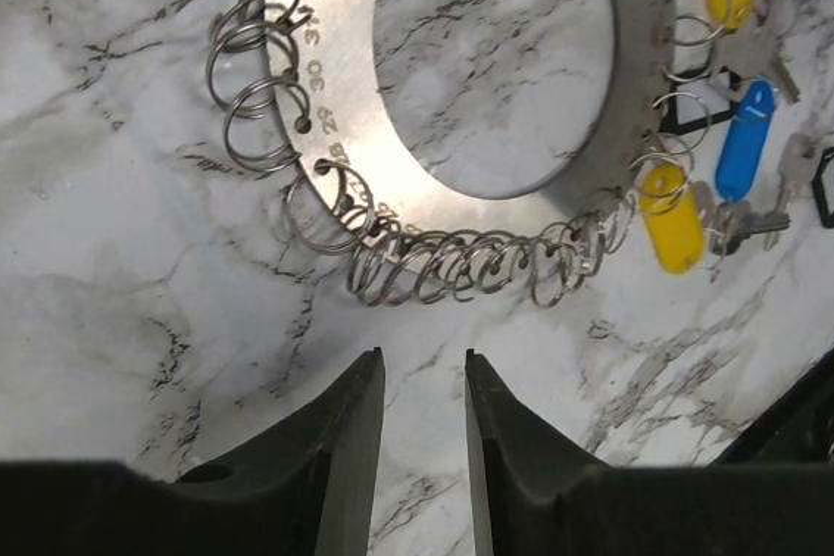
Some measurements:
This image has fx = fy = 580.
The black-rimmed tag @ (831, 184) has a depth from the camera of 27.7 cm.
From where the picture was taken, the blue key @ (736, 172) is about 23.5 cm away.
